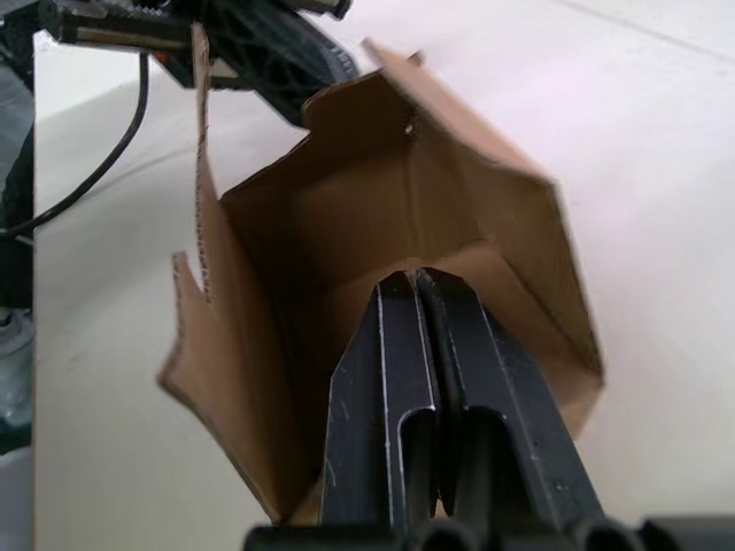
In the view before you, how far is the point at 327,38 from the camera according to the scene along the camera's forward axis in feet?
0.460

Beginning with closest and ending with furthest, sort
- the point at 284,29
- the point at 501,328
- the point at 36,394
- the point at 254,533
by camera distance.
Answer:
the point at 254,533
the point at 501,328
the point at 284,29
the point at 36,394

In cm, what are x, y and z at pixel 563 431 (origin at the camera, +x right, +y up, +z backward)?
(2.5, -2.1, -5.8)

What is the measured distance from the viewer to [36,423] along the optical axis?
188mm

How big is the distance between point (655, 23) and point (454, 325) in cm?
26.6

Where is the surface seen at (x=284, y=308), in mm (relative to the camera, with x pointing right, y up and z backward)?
(-29, -12, -155)

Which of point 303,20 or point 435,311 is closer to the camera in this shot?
point 435,311

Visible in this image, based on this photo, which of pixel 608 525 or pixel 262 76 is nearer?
pixel 608 525

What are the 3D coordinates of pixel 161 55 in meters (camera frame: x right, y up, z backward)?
(-0.071, 0.075, -0.154)

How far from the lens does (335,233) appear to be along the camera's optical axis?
0.480 feet

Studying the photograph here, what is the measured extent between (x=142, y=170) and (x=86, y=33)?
147 millimetres

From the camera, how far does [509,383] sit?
0.061 metres

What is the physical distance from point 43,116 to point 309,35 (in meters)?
0.321

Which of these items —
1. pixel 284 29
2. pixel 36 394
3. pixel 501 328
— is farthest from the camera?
pixel 36 394

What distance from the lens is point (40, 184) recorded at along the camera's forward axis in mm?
288

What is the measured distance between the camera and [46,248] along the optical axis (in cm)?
25.1

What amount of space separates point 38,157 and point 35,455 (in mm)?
222

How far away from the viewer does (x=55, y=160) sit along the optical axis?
11.88 inches

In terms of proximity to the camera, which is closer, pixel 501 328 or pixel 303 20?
pixel 501 328

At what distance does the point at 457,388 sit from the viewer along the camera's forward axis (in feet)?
0.196

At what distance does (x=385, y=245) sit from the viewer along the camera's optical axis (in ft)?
0.492

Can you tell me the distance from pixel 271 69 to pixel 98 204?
0.176 m

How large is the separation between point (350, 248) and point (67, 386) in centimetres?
14.6
